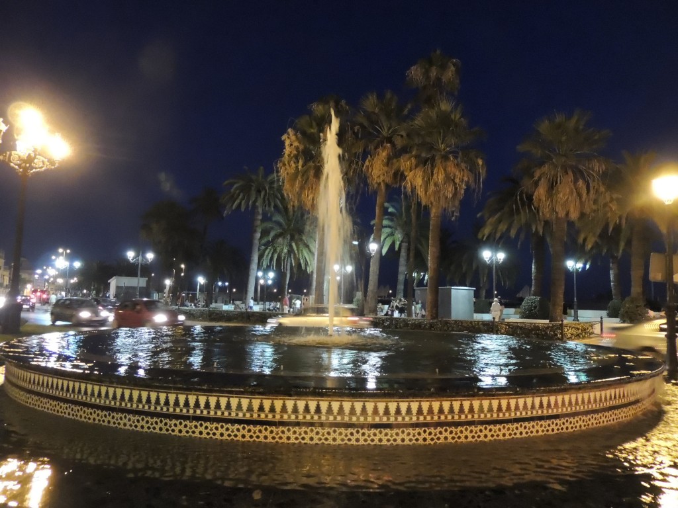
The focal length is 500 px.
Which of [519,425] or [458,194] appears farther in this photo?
[458,194]

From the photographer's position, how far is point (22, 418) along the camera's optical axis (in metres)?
6.07

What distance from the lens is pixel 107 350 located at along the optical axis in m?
9.24

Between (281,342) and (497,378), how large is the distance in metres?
6.47

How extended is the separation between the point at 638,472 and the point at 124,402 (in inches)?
207

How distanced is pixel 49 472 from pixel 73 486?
470 mm

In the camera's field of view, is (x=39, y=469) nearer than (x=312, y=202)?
Yes

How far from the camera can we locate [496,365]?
829cm

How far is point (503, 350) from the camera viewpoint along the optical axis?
11.0 m

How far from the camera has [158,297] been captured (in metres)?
66.4

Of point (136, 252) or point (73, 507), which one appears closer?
point (73, 507)

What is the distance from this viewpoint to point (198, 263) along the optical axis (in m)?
53.5

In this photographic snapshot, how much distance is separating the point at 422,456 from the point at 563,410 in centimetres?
197

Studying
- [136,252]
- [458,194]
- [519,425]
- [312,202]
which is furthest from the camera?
[136,252]

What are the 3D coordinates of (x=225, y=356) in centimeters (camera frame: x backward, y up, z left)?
(-865, -179, 197)

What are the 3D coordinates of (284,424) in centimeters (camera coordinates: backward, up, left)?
(-510, -175, 56)

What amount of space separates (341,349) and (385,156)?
17273mm

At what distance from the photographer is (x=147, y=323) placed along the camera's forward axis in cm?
2027

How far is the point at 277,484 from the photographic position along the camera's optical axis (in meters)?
4.10

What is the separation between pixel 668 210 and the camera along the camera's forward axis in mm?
10914

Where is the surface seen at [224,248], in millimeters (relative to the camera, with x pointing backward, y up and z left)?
(-69312, 784, 15914)

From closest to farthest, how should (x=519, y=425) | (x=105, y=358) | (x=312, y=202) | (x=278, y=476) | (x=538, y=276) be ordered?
1. (x=278, y=476)
2. (x=519, y=425)
3. (x=105, y=358)
4. (x=312, y=202)
5. (x=538, y=276)

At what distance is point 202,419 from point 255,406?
0.62 m
